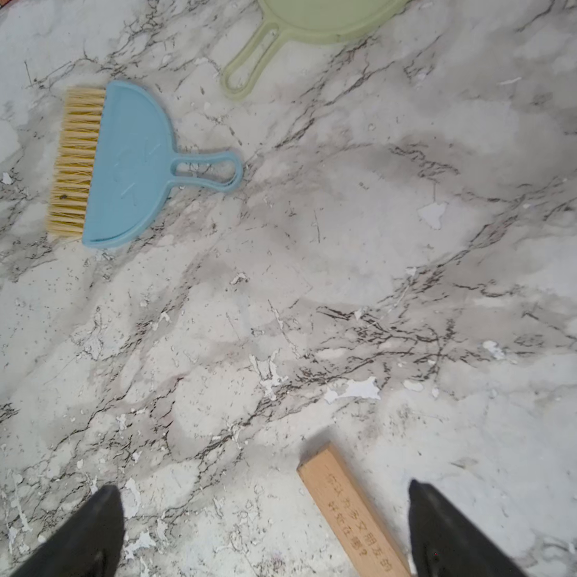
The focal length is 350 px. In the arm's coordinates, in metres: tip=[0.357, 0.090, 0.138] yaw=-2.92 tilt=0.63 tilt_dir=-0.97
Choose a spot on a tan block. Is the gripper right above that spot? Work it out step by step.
Tan block: at (355, 521)
Spot straight below the gripper: (312, 419)
Offset right in the image: about 0.025 m
Offset up in the image: about -0.050 m
Image right, in the arm's axes = (cos(yaw), sin(yaw)) = (cos(-2.92), sin(-2.92)) = (-0.976, -0.220)
Image up, in the arm's axes = (-sin(yaw), cos(yaw)) = (0.220, -0.976)
Move = offset right * image right + offset up * image up = 0.025 * (-0.976, -0.220) + (-0.050) * (0.220, -0.976) = (-0.035, 0.043) m
Goal = tip + move = (0.357, 0.090) + (-0.035, 0.043) = (0.322, 0.133) m
Distance to move = sqrt((-0.035)^2 + 0.043^2) = 0.055 m
Lined up (within 0.02 m)? 0.055 >= 0.02, so no
